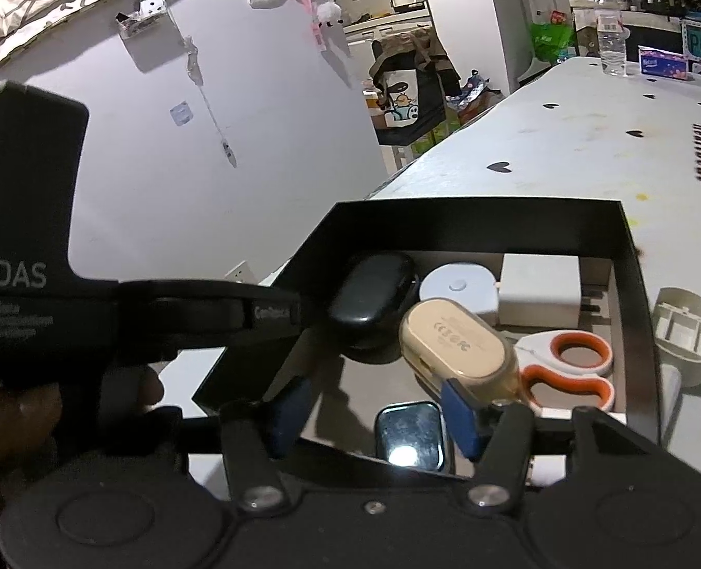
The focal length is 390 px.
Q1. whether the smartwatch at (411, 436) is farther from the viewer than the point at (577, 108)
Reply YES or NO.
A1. NO

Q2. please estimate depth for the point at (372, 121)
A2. 1446 millimeters

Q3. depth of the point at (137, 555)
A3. 38 millimeters

